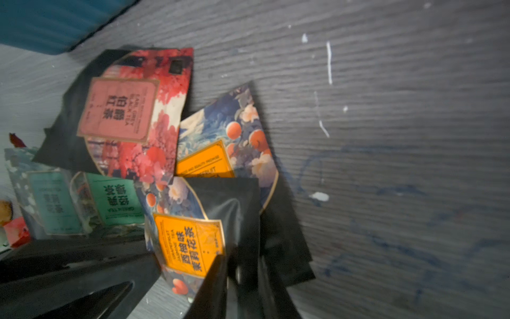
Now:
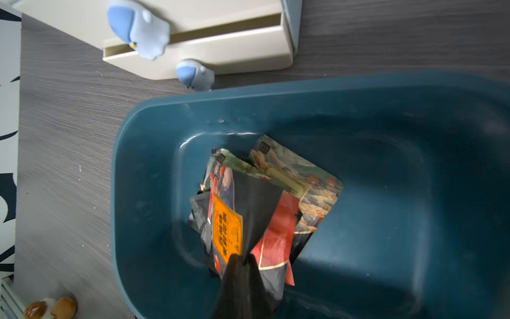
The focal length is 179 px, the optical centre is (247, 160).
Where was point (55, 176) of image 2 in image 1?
out of view
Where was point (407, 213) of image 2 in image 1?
out of view
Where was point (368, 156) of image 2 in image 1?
out of view
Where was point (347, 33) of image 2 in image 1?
out of view
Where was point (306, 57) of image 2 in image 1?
out of view
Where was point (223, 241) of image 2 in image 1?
moved
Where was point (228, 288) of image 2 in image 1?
on the gripper
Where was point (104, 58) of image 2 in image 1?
out of view
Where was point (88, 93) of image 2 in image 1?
out of view
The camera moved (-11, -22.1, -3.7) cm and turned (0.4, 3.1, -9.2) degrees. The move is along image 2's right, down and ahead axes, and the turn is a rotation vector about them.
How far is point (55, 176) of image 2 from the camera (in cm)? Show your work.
In image 1: out of view, so can't triangulate
Estimated depth: about 32.5 cm
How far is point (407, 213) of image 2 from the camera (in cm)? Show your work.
In image 1: out of view, so can't triangulate
Estimated depth: about 12.2 cm
